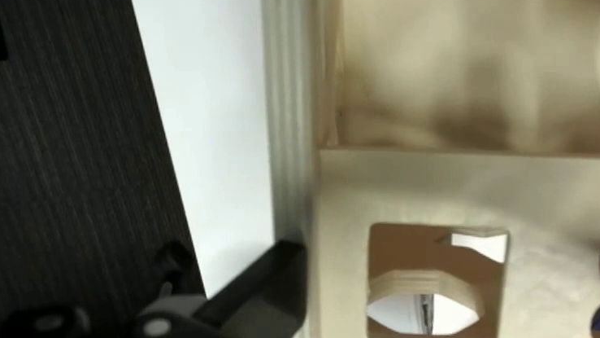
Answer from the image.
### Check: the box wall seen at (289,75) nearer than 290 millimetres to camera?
yes

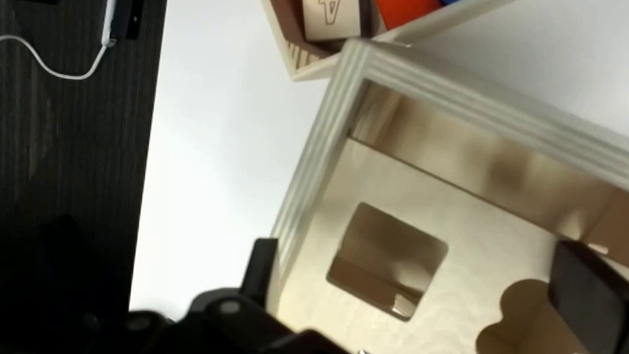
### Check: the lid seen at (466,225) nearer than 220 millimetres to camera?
yes

